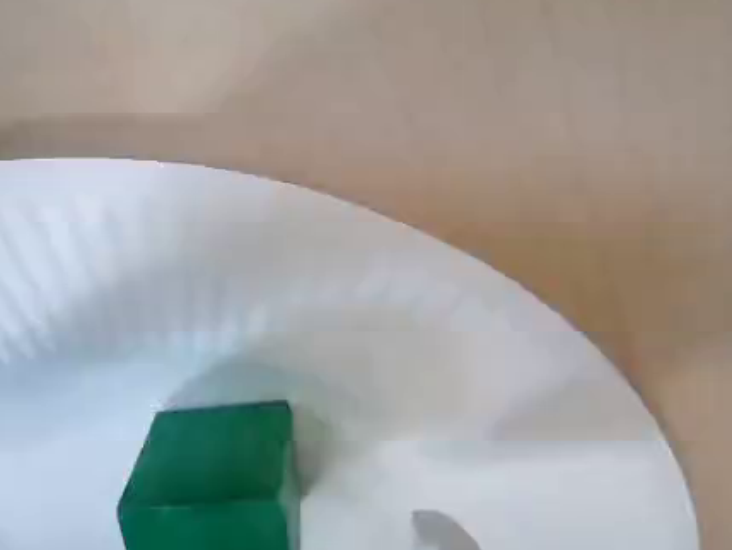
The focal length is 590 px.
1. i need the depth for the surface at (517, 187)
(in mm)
93 millimetres
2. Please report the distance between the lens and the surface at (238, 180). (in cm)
7.8 centimetres
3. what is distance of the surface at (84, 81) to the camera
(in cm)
7.6 centimetres
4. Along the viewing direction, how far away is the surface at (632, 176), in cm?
9.6 centimetres
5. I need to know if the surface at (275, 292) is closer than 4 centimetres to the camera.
no
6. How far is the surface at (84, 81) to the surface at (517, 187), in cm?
6.3 centimetres
